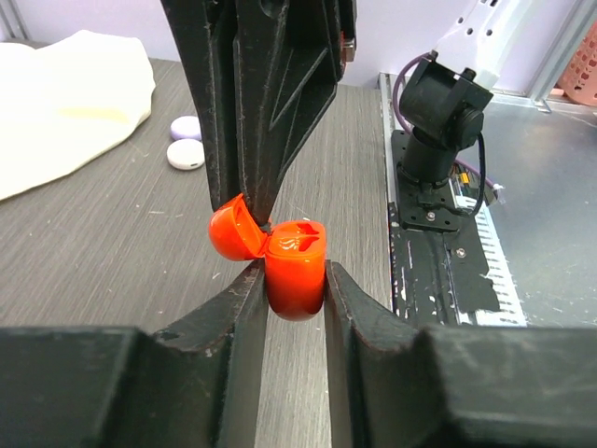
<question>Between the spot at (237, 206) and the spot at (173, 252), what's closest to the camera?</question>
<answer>The spot at (237, 206)</answer>
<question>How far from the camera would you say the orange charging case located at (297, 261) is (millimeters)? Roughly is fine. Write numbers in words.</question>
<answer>One hundred fifteen millimetres</answer>
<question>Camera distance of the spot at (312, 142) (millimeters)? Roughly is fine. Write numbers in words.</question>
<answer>Five hundred thirty-one millimetres</answer>
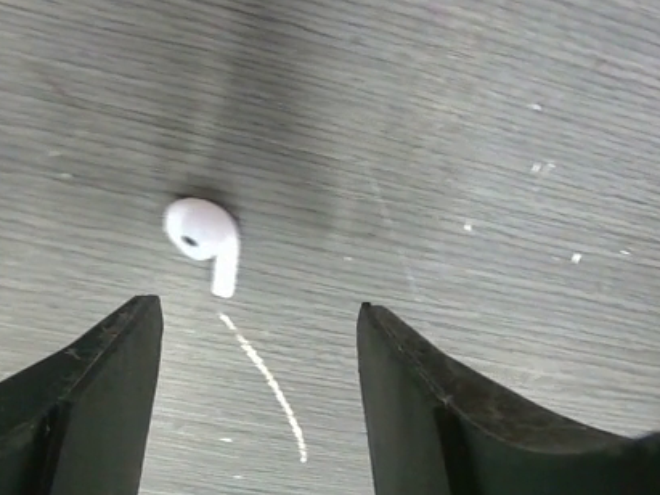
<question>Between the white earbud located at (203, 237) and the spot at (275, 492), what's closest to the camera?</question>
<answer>The white earbud located at (203, 237)</answer>
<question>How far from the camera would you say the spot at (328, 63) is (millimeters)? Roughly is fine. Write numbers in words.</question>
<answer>One hundred forty millimetres</answer>
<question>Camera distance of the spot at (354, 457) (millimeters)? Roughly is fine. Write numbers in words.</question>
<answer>Two hundred thirty millimetres</answer>
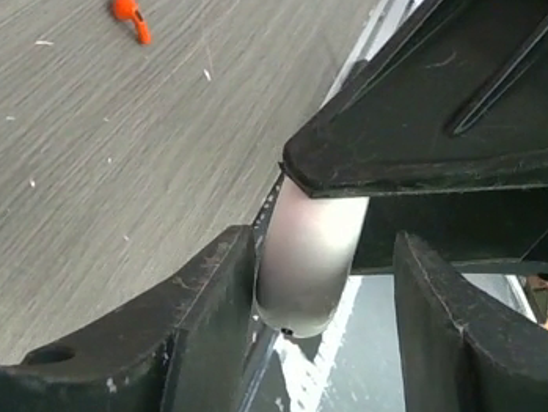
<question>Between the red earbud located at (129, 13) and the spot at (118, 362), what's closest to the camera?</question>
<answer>The spot at (118, 362)</answer>
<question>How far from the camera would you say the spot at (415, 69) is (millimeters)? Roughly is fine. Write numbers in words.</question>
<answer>One hundred thirty-three millimetres</answer>
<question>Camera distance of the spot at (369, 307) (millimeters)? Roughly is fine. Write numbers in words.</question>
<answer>Five hundred forty-two millimetres</answer>
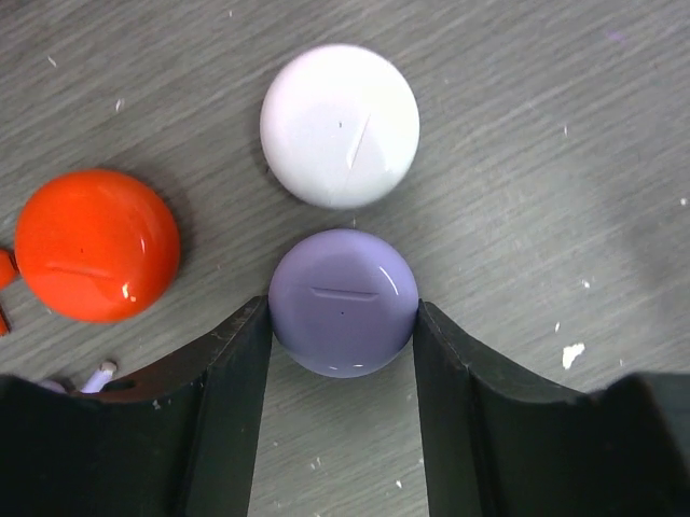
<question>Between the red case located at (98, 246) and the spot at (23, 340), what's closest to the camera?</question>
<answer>The red case located at (98, 246)</answer>
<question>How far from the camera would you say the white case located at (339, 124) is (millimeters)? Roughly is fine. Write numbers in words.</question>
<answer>One hundred twenty-five millimetres</answer>
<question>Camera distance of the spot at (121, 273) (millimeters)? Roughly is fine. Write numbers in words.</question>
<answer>One hundred twenty-nine millimetres</answer>
